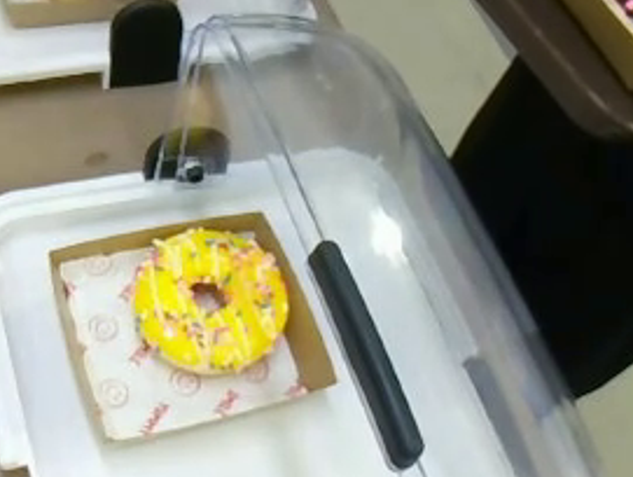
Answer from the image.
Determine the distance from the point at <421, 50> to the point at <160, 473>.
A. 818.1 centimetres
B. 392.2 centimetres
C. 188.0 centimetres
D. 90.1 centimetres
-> C. 188.0 centimetres
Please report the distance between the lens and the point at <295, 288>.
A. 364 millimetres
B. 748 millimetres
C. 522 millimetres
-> C. 522 millimetres
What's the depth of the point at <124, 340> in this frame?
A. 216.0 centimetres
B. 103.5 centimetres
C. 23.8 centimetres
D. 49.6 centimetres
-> D. 49.6 centimetres
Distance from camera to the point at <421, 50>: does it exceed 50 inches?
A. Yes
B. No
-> A. Yes
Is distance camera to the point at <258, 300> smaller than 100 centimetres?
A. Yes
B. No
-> A. Yes
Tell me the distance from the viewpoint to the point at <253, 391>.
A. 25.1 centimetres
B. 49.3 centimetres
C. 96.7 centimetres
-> B. 49.3 centimetres
